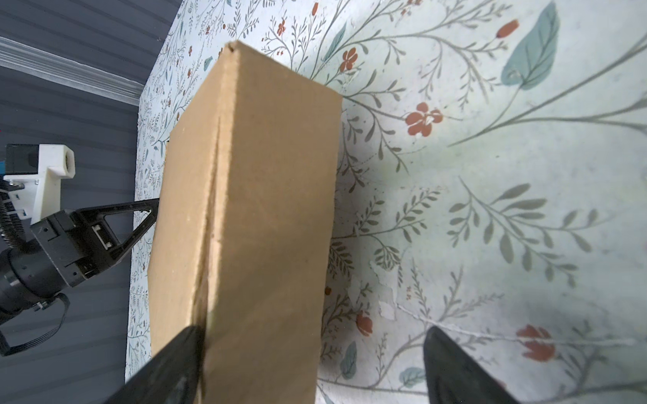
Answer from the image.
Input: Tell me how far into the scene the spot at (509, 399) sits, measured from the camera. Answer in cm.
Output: 7 centimeters
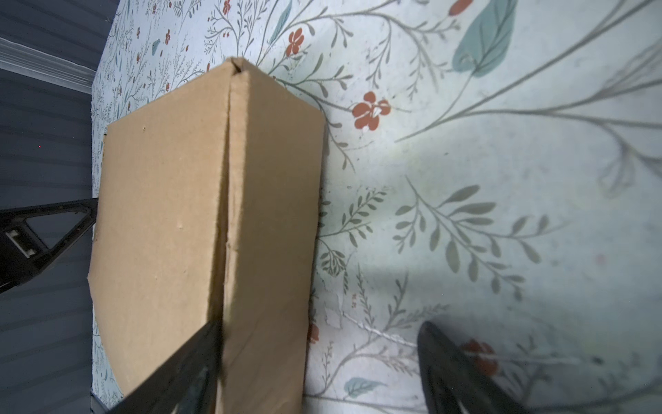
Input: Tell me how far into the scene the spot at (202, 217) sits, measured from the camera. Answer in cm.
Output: 10 centimeters
